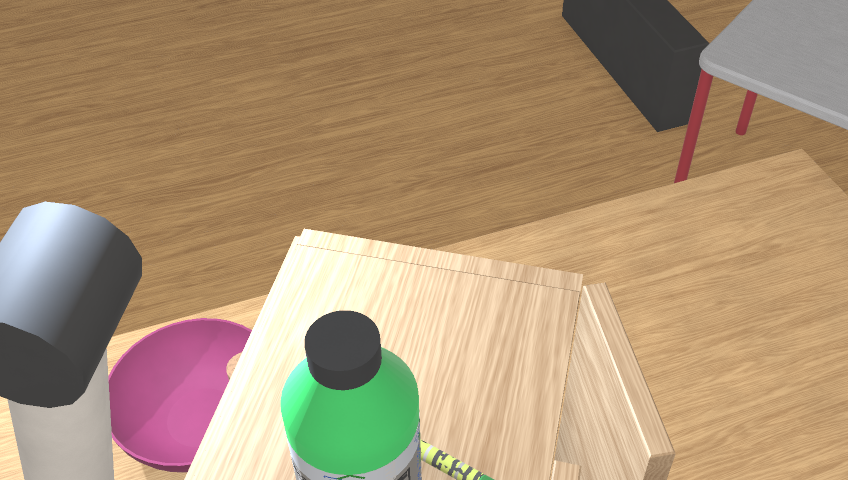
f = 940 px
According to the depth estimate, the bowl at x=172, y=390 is 1081 mm from the camera.
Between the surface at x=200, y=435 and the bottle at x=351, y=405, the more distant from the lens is the surface at x=200, y=435.
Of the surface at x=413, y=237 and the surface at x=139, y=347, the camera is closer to the surface at x=139, y=347.
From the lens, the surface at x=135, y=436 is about 1023 mm away.
